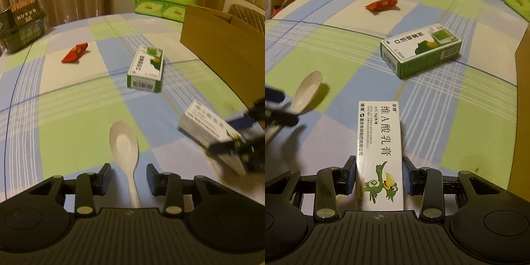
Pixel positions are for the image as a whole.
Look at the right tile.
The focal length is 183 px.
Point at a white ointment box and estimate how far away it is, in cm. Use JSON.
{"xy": [379, 143], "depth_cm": 13.9}
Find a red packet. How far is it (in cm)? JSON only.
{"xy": [382, 4], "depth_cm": 33.1}
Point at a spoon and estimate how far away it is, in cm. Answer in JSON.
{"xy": [306, 92], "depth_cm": 22.0}
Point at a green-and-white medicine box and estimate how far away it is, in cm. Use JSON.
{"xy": [420, 48], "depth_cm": 22.9}
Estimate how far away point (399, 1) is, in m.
0.370
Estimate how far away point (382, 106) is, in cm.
15.7
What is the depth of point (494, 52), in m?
0.270
